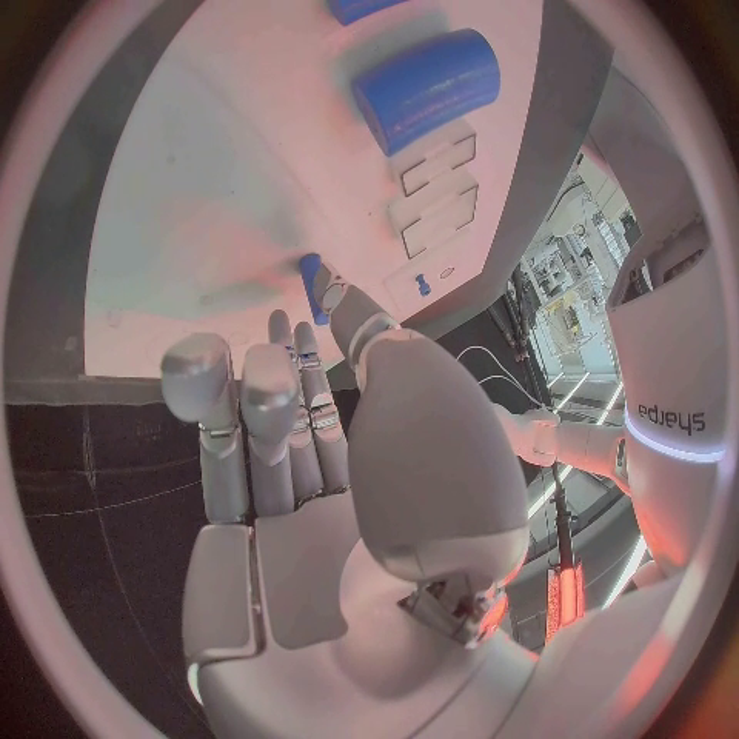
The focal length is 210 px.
Estimate the camera's range to the point at column 277, row 270. Give it in millimetres. Roughly is fine.
132mm
How far does the point at column 473, row 282 sit from the point at column 254, row 324 in millimetres? Roughly is fine.
378mm
please estimate depth for the point at column 237, row 296
Give it in millimetres. Roughly is fine.
132mm
How far is the point at column 482, row 168 from where the picture was taken in millimetres? Roughly is fine.
121mm
Looking at this photo, what's the depth of the point at column 216, row 290 in millimetres? Roughly is fine.
115mm
Not the pixel distance, the real one: how far is the point at column 482, row 168 from the point at column 277, row 270 in millimetres? Roughly is fine.
174mm
Of the point at column 262, row 153 and the point at column 473, row 282, which lies nearer to the camera?
the point at column 262, row 153
Distance of the point at column 254, row 324 from the lens in millimetres? Roughly is fine.
174mm
